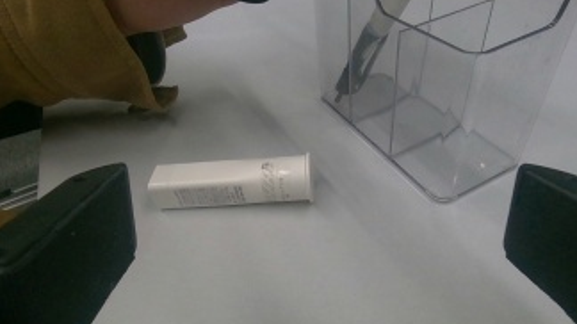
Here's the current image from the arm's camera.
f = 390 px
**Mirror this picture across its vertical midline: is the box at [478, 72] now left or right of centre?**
Left

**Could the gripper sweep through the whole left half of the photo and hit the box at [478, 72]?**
No

